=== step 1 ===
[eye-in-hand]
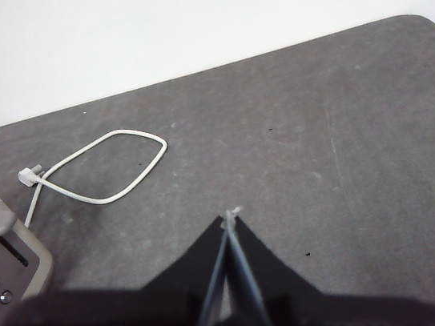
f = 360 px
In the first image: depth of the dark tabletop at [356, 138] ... 51.4 centimetres.
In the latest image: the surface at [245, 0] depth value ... 72.6 centimetres.
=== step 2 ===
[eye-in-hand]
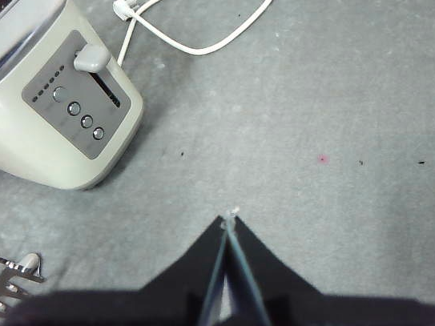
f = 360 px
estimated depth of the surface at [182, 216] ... 37.9 centimetres.
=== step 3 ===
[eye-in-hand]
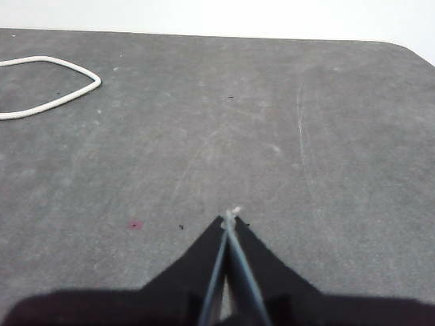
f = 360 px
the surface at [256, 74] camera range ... 56.4 centimetres.
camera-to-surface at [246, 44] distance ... 69.0 centimetres.
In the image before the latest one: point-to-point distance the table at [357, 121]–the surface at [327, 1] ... 20.6 centimetres.
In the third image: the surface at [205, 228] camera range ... 29.1 centimetres.
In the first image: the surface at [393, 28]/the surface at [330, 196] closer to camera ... The surface at [330, 196].
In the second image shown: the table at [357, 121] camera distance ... 37.3 centimetres.
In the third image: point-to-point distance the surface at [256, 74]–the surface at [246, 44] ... 15.5 centimetres.
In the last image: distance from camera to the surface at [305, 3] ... 69.7 centimetres.
